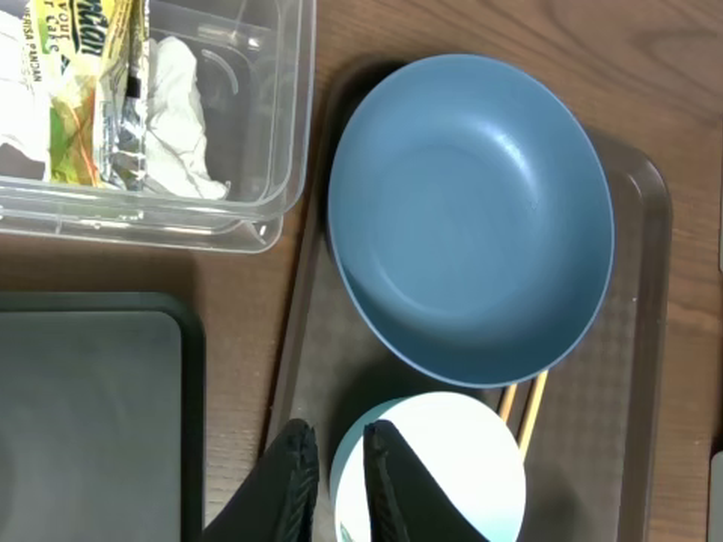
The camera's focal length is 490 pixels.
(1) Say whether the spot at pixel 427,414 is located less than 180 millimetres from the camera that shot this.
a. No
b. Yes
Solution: a. No
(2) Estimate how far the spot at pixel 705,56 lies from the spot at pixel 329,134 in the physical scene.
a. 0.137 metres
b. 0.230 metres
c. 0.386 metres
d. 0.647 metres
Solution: c. 0.386 metres
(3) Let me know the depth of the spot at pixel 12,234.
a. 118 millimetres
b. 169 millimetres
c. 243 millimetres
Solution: c. 243 millimetres
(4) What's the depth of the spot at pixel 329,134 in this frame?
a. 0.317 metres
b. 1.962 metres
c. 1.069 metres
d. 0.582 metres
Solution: a. 0.317 metres
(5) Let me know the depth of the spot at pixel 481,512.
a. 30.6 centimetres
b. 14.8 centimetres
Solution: a. 30.6 centimetres
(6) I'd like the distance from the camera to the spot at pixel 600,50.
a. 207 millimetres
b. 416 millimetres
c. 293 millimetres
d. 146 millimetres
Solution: b. 416 millimetres
